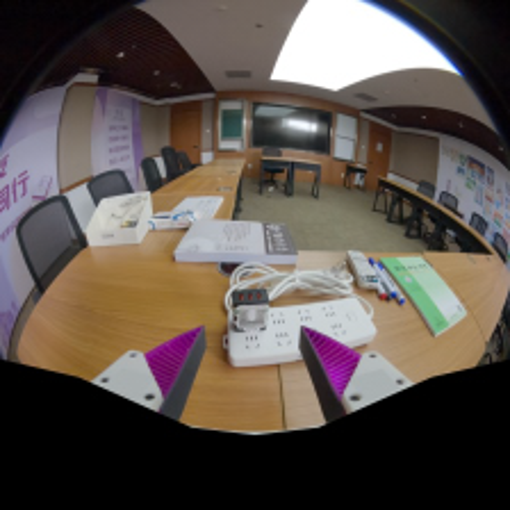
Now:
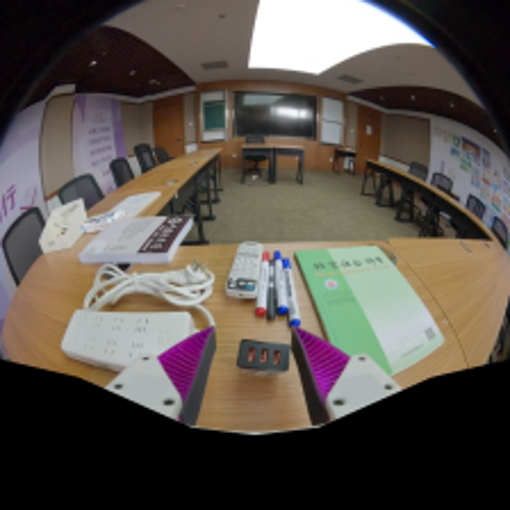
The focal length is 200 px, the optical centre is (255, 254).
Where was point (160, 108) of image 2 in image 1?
[178, 112]
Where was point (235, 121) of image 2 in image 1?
[252, 132]
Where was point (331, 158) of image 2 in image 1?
[342, 173]
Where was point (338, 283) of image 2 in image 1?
[411, 279]
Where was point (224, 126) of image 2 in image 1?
[241, 135]
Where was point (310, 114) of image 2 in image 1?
[325, 129]
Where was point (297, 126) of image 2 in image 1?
[311, 140]
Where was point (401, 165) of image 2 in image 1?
[411, 183]
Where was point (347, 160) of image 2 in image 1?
[358, 176]
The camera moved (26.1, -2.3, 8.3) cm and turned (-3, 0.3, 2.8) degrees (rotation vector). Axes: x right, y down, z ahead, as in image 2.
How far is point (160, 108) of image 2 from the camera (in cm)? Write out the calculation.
Match in image 1: (178, 112)
Lens distortion: too large to triangulate
Depth by eye ≈ 400.2 cm
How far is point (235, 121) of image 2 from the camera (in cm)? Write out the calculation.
Match in image 1: (252, 132)
Lens distortion: too large to triangulate
Depth by eye ≈ 441.1 cm
